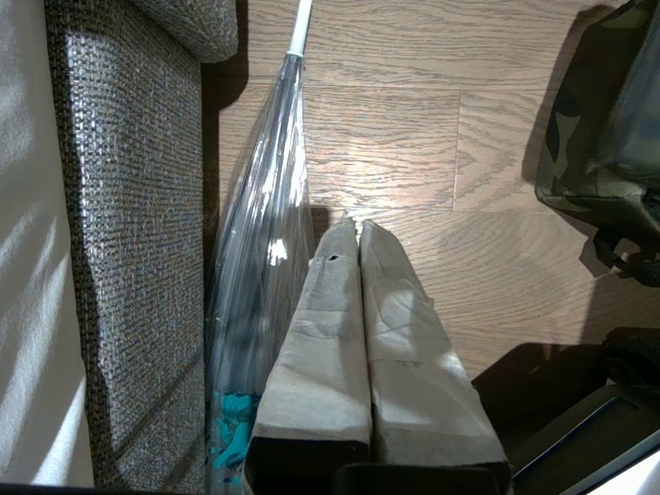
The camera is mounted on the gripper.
> The surface at (262,158) farther than the surface at (184,49) by? (in mm) Digits only.
148
> From the viewpoint of this shot, is the surface at (434,65) under 300 millimeters away?
No
> How far back from the lens is the surface at (259,184)? (in mm) Digits only.
517
> I'm wondering how far the surface at (259,184) is from the surface at (434,65). (in mm) Digits only.
236
